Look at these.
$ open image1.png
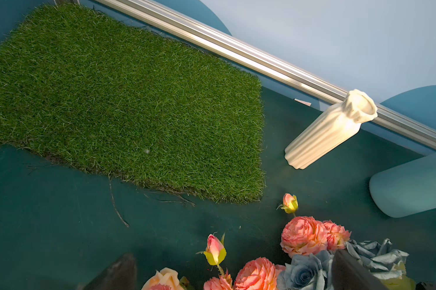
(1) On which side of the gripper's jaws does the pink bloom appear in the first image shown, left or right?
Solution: Right.
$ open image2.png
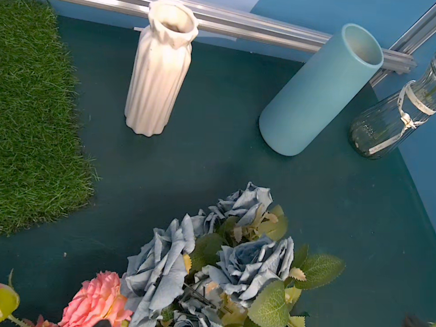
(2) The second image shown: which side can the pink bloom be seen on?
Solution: Left.
